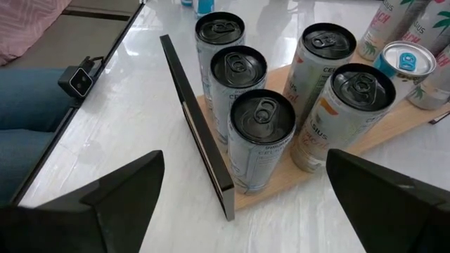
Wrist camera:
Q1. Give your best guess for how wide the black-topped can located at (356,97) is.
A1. 2.3 in

